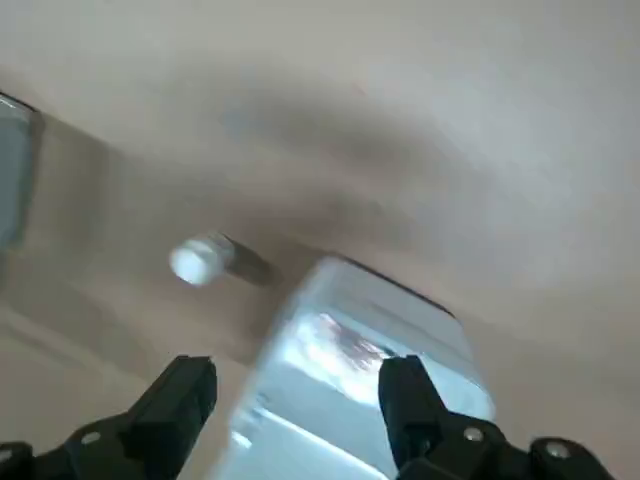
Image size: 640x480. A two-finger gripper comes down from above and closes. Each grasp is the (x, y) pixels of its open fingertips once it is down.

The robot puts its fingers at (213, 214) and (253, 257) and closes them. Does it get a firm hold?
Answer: No

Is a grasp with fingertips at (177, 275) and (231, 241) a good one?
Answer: Yes

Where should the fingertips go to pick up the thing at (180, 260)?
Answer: [[182, 240], [225, 277]]

